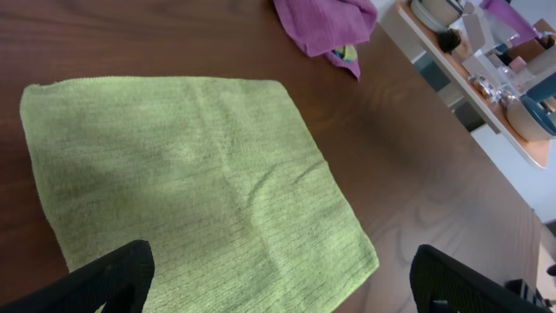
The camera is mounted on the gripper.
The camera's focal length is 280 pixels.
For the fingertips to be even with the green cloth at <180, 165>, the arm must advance 175 millimeters.
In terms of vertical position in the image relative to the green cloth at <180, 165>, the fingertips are further down.
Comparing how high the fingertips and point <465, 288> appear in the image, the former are higher.
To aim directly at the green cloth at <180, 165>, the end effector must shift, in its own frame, down.
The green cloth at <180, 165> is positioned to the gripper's left.
